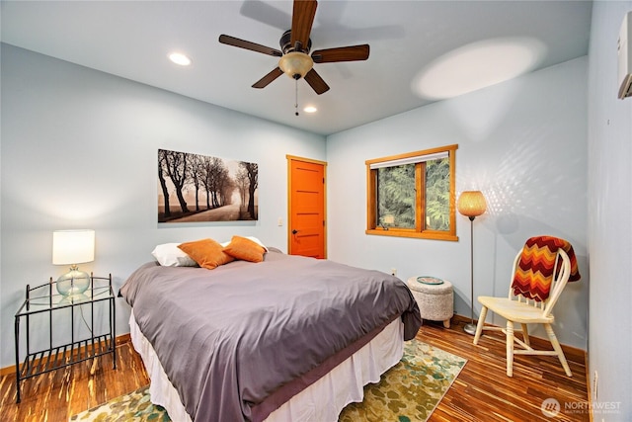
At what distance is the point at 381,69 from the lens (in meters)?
2.47

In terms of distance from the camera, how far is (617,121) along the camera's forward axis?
91cm

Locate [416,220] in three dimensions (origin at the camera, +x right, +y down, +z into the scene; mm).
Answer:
(1408, 139, 3543)

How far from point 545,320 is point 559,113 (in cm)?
191

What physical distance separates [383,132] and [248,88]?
2040 mm

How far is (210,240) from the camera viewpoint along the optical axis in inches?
109

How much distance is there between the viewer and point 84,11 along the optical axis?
1.75 meters

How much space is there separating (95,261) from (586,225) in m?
4.58

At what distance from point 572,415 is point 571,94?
2606 millimetres

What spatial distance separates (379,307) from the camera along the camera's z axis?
1.83 metres

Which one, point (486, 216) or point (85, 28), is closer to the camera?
point (85, 28)

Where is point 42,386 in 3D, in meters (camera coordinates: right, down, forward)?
(-2.06, 1.33, 1.90)

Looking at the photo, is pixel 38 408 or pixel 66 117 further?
pixel 66 117

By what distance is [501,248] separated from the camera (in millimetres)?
2732

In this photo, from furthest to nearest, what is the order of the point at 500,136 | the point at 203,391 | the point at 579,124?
the point at 500,136 → the point at 579,124 → the point at 203,391

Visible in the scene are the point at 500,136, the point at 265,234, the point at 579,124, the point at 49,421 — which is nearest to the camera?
the point at 49,421

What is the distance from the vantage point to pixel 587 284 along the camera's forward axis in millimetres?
2215

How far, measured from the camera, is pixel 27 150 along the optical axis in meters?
2.14

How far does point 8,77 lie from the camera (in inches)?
81.7

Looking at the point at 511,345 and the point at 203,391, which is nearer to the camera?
the point at 203,391

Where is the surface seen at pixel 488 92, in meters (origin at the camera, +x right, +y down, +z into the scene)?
(1.92, -1.32, 2.82)

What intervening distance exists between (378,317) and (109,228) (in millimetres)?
2674

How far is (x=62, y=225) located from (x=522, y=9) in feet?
13.3
